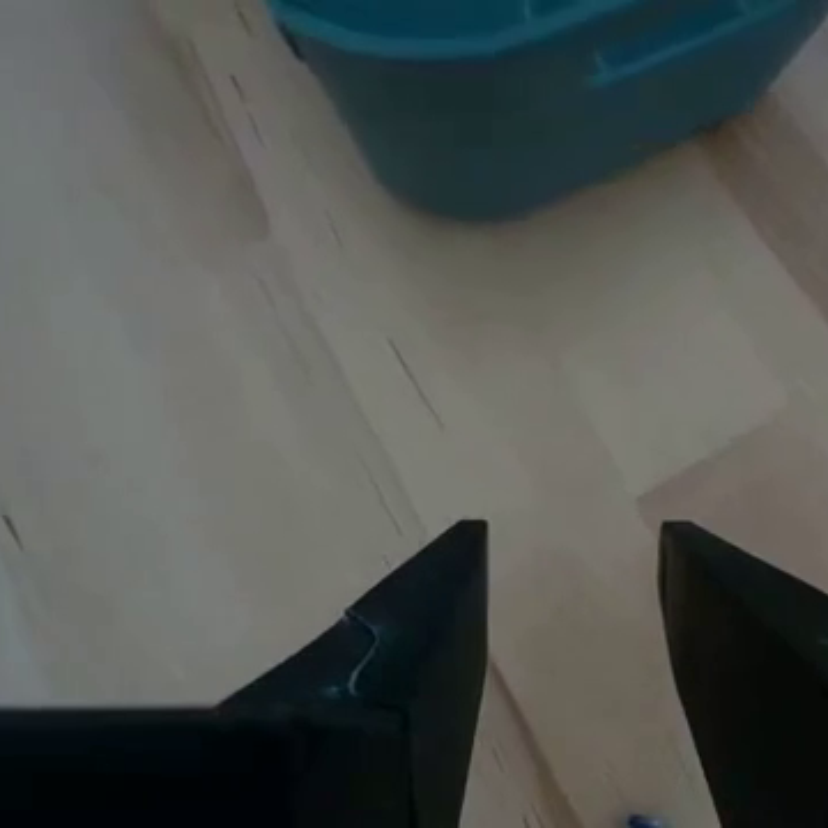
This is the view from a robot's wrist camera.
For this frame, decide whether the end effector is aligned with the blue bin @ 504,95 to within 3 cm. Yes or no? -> No
